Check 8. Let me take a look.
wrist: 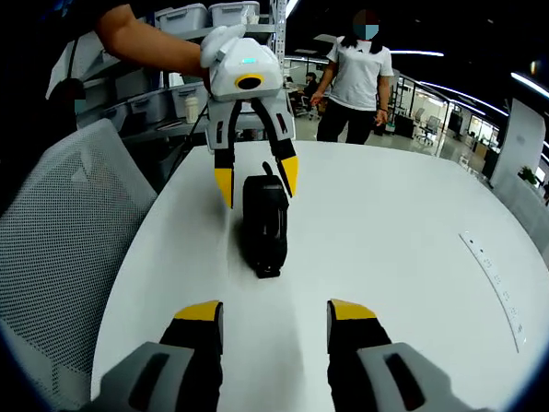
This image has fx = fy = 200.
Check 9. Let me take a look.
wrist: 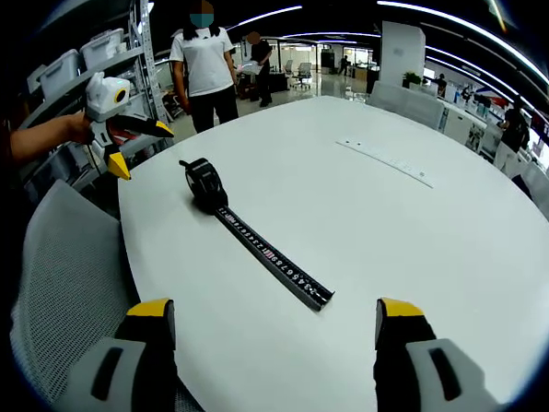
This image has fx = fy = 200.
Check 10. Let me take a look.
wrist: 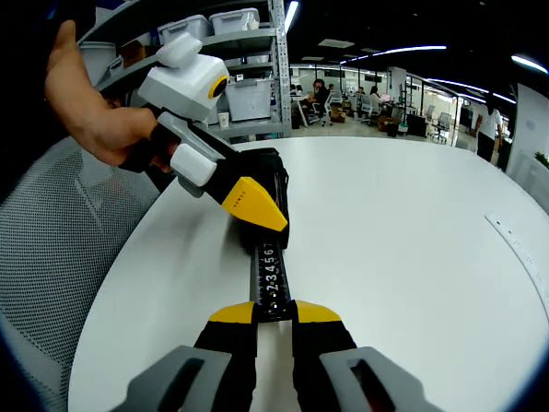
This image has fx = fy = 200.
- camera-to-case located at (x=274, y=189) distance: 16.7 centimetres
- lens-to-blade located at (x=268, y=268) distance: 13.9 centimetres
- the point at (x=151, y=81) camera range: 12.3 centimetres
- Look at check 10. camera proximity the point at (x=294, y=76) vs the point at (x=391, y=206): the point at (x=391, y=206)
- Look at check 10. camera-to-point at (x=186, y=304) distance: 14.1 centimetres
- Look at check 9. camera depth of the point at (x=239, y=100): 413.4 centimetres
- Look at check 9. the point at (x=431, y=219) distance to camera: 29.1 centimetres
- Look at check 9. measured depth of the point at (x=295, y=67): 492.9 centimetres
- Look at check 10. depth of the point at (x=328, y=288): 15.0 centimetres
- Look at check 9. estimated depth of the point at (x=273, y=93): 438.1 centimetres
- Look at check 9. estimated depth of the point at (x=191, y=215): 34.5 centimetres
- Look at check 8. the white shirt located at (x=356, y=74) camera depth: 102.4 centimetres
